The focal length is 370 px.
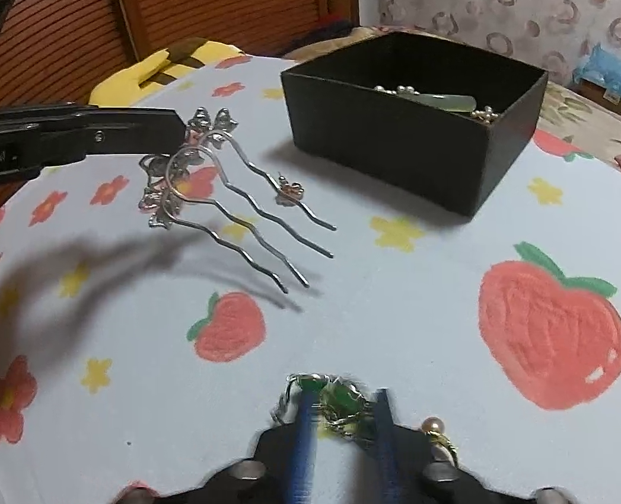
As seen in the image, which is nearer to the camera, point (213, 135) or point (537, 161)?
point (213, 135)

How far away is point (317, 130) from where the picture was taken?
0.699ft

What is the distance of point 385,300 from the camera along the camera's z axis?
0.497ft

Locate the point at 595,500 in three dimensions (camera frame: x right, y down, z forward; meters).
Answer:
(0.103, 0.086, 0.078)

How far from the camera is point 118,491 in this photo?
0.109 m

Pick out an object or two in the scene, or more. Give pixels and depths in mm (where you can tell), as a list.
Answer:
- small gold earring (289, 188): 205 mm
- round table (524, 207): 180 mm
- pearl ring (435, 433)

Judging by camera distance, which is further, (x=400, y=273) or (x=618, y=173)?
(x=618, y=173)

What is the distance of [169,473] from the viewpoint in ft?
0.371

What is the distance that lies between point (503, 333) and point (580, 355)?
0.038m

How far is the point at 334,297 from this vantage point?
0.514ft

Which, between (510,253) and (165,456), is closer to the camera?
(165,456)

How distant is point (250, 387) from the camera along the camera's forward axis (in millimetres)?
134

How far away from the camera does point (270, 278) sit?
0.554 ft

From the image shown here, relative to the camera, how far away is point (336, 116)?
7.68 inches

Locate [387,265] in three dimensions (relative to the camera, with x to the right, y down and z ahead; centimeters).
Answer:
(3.5, 0.6, 16.4)

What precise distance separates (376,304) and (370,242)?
0.117 feet

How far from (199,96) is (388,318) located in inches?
12.51

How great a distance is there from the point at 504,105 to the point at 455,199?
0.391ft
